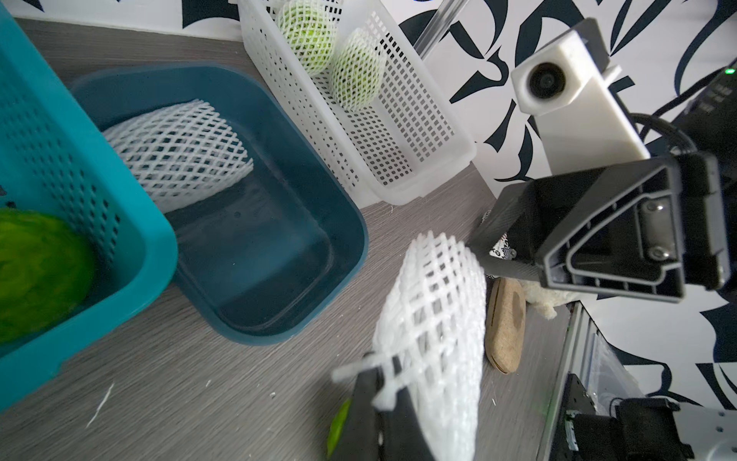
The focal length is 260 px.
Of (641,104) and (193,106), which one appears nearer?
(193,106)

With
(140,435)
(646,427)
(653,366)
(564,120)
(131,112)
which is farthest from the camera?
(653,366)

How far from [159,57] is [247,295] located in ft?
0.930

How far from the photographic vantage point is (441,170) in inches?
13.29

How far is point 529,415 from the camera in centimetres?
39.7

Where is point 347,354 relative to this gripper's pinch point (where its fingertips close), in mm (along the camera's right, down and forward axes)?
(-30, 85, 185)

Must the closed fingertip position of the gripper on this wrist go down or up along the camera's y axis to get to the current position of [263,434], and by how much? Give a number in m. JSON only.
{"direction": "down", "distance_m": 0.117}

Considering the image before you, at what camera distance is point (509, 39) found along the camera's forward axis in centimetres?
57.2

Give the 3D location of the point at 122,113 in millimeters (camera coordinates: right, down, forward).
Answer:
(-216, -87, 219)

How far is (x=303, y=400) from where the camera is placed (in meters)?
0.241

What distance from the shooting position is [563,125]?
0.149m

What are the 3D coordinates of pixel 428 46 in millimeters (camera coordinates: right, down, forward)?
(141, -429, 673)

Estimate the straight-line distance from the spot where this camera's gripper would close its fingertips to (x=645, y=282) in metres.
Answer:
0.130

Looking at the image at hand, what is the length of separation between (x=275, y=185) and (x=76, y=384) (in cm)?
21.4

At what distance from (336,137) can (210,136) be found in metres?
0.118

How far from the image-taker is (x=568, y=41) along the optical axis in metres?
0.131

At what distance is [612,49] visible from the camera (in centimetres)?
48.1

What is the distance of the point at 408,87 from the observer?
45.3 centimetres

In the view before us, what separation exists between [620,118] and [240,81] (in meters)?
0.313

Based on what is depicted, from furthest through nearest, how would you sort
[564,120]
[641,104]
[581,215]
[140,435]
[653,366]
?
[653,366], [641,104], [140,435], [564,120], [581,215]

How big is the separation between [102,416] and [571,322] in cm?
78.1

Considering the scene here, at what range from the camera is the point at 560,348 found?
1.705 ft

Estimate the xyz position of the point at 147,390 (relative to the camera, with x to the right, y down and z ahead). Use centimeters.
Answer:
(-16.8, 11.7, 19.0)

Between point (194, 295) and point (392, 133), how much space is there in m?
0.392

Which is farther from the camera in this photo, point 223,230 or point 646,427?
point 646,427

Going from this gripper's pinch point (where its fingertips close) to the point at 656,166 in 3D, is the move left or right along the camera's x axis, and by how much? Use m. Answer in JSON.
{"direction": "right", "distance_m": 0.129}

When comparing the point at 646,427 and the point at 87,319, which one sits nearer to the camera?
the point at 87,319
